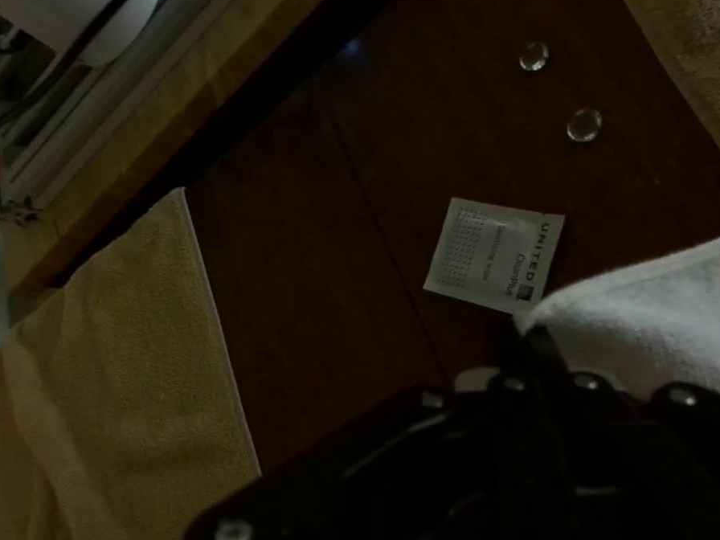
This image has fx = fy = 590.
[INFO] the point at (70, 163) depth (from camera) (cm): 63.1
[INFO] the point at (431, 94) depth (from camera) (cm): 41.1
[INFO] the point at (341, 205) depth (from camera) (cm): 43.9
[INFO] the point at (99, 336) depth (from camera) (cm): 56.6
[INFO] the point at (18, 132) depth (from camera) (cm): 65.6
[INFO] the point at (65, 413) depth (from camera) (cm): 56.8
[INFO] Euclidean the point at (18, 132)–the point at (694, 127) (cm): 64.4
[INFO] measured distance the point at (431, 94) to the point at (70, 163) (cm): 40.7
